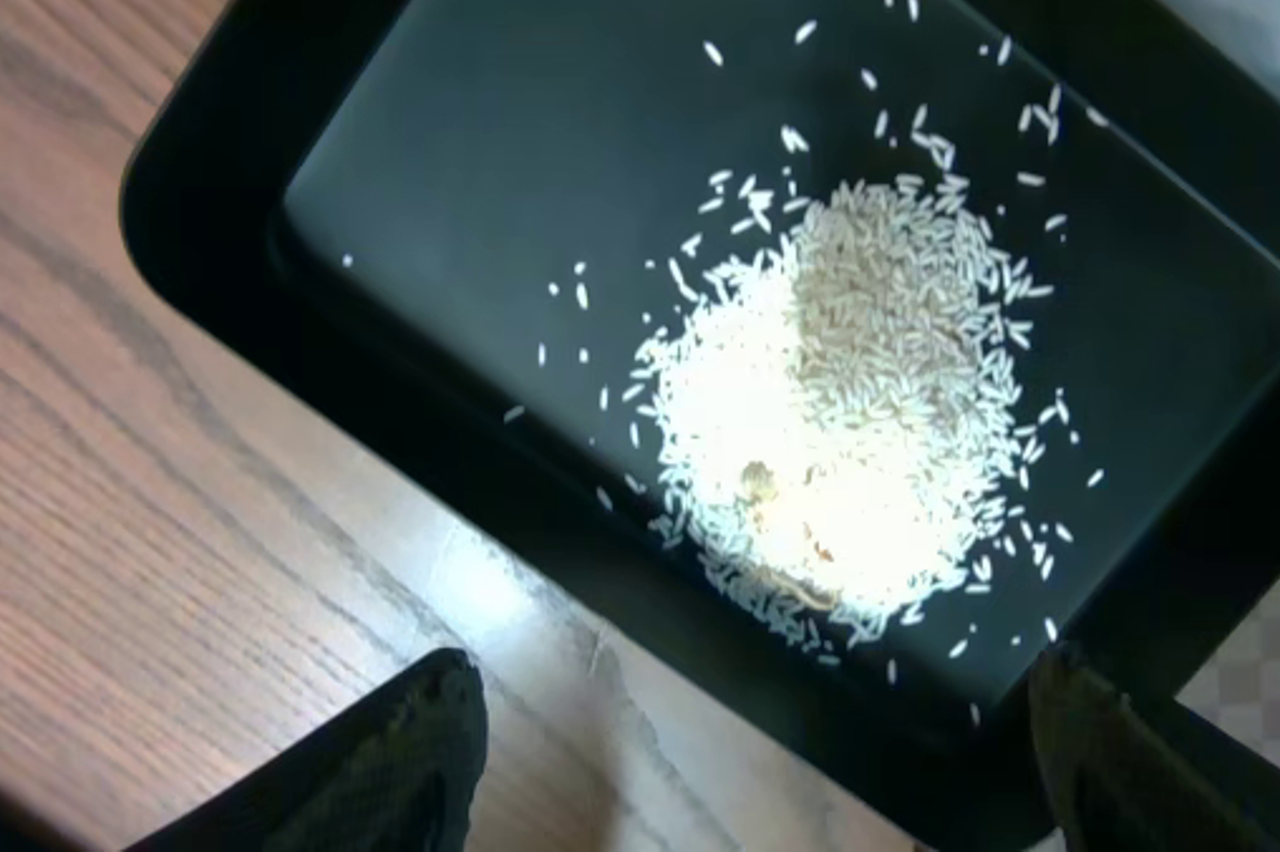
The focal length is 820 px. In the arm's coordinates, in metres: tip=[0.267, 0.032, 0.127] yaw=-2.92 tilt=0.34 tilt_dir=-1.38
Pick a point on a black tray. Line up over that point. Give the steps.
Black tray: at (469, 134)
Spot straight below the gripper: (742, 466)
Gap right in the picture ≈ -0.074 m
Gap up in the picture ≈ 0.089 m
Picture right, in the arm's axes = (cos(yaw), sin(yaw)) = (cos(-2.92), sin(-2.92)) = (-0.976, -0.220)
Picture up, in the arm's axes = (-sin(yaw), cos(yaw)) = (0.220, -0.976)
Move = gap right · picture right + gap up · picture up = -0.074 · (-0.976, -0.220) + 0.089 · (0.220, -0.976) = (0.092, -0.071) m
Target = tip + move = (0.267, 0.032) + (0.092, -0.071) = (0.359, -0.039) m
Length of the move = √(0.092² + (-0.071)²) = 0.116 m
Lined up before the move (within 0.02 m)? 0.116 ≥ 0.02, so no
